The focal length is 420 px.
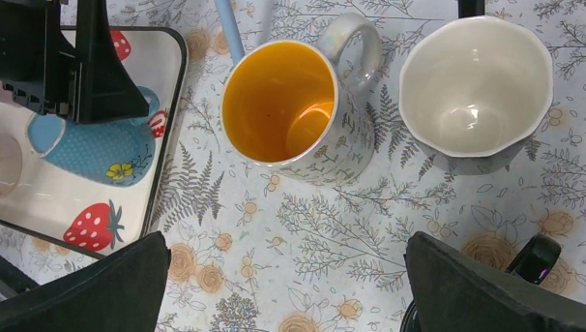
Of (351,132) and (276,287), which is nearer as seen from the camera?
(351,132)

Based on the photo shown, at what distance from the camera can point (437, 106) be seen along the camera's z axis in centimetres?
32.0

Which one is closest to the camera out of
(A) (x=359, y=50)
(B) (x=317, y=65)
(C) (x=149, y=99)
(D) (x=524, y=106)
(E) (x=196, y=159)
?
(D) (x=524, y=106)

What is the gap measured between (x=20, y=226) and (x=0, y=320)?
1.769ft

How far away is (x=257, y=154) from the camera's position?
306 mm

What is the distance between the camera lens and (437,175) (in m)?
0.346

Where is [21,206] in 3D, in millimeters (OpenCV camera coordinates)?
(-351, 53, 531)

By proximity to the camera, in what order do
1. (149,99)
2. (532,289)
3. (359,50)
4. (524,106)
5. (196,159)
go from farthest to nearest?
(149,99) > (196,159) > (359,50) > (524,106) > (532,289)

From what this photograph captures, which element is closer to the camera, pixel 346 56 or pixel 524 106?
pixel 524 106

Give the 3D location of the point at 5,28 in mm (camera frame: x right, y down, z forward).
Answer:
(-197, -94, 287)

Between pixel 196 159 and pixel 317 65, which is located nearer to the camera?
pixel 317 65

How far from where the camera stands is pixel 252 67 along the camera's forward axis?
30.2 cm

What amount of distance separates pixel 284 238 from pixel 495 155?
0.685 feet

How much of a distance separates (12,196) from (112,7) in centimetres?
28.0

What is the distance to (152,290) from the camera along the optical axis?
0.129 meters

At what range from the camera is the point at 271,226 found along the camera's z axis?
395mm

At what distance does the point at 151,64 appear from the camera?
0.487 meters

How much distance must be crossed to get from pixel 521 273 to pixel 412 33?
0.226 meters

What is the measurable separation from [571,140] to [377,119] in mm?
148

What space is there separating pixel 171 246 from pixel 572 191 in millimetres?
363

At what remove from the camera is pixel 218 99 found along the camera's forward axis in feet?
1.459

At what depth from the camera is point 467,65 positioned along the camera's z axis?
10.79 inches

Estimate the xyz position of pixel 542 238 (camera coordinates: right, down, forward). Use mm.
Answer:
(149, 44, 249)
